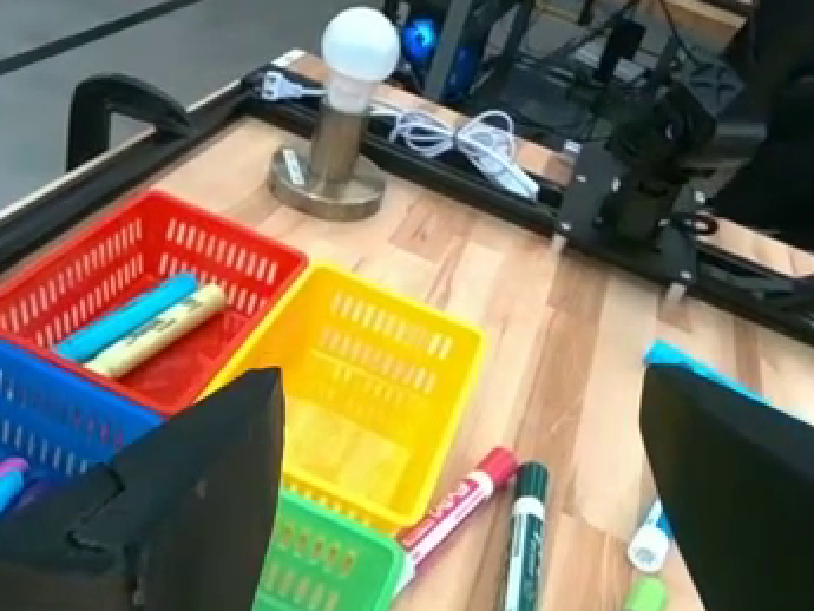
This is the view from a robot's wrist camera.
If I'm facing the camera, should I look to my left or right of the blue marker seen at <147, 307> to find the pink marker seen at <494, 472>?
Left.
To keep a napkin apart from the red basket seen at <156, 239>, which side of the photo, left or right, should it be placed on?
Right.
If you cut the picture in two and binned the half with the blue marker seen at <147, 307>, which half, right or left, did you bin?
Left.
If the photo were rotated a quarter turn counterclockwise, would the red basket seen at <156, 239> end up nearer the bottom or top?
Bottom.
